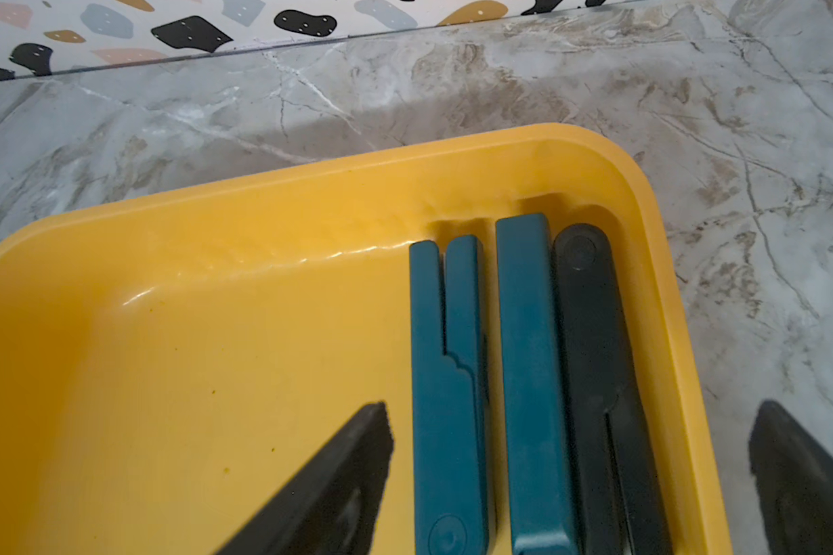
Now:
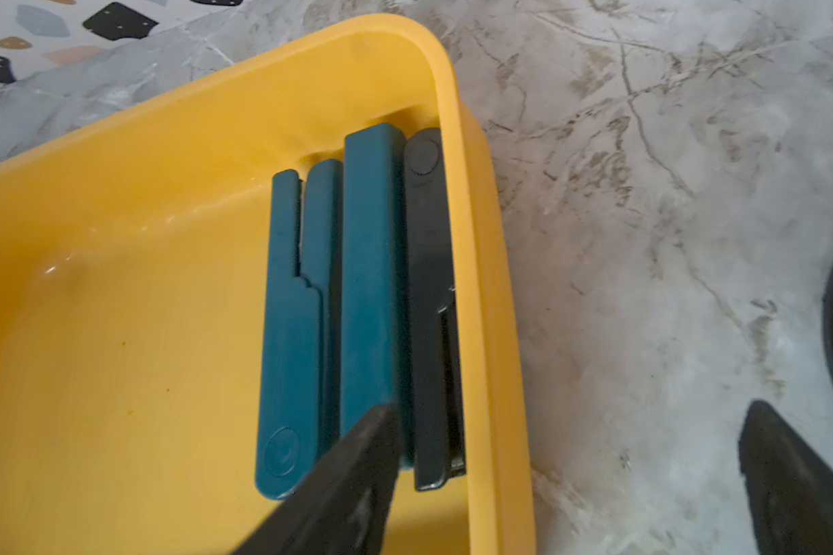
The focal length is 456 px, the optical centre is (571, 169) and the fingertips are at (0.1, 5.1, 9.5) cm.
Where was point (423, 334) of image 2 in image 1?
[587, 433]
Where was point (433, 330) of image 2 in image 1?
[597, 430]
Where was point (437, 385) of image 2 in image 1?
[606, 486]
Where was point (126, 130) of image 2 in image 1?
[282, 189]
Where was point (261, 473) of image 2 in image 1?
out of view
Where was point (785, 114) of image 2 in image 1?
out of view
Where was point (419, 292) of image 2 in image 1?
[581, 389]
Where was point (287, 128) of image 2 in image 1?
[427, 199]
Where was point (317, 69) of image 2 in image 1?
[491, 160]
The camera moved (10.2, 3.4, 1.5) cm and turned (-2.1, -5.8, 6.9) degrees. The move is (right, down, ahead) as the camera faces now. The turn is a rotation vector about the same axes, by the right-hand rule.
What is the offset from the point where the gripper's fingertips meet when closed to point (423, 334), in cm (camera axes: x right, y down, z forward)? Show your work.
Match in image 1: (587, 433)
Lens distortion: small
With the camera's turn undone = (587, 433) rotated by (2.1, 5.8, -6.9) degrees = (663, 408)
Parallax in x = 663 - 423 = 240 px
Pixels from centre = 663 - 571 = 92 px
Depth = (focal length × move right - pixels from centre × move ahead) / parallax = (456 × 10.2 - 92 × 1.5) / 240 = (4651.2 - 138) / 240 = 4513.2 / 240 = 18.8 cm
Right of the camera ≈ -6.1 cm
Down from the camera ≈ 6.4 cm
From the fingertips = (right, down, depth) - fingertips = (-6.1, 6.4, 18.8) - (0.1, 5.1, 9.5) = (-6.2, 1.3, 9.3) cm
Between the fingers? no
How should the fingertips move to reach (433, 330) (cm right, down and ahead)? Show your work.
Match in image 1: (597, 430)
Lens distortion: small
With the camera's turn undone = (597, 430) rotated by (2.1, 5.8, -6.9) degrees = (673, 404)
Parallax in x = 673 - 433 = 240 px
Pixels from centre = 673 - 571 = 102 px
Depth = (focal length × move right - pixels from centre × move ahead) / parallax = (456 × 10.2 - 102 × 1.5) / 240 = (4651.2 - 153) / 240 = 4498.2 / 240 = 18.7 cm
Right of the camera ≈ -5.7 cm
Down from the camera ≈ 6.2 cm
From the fingertips = (right, down, depth) - fingertips = (-5.7, 6.2, 18.7) - (0.1, 5.1, 9.5) = (-5.8, 1.1, 9.2) cm
Between the fingers? no
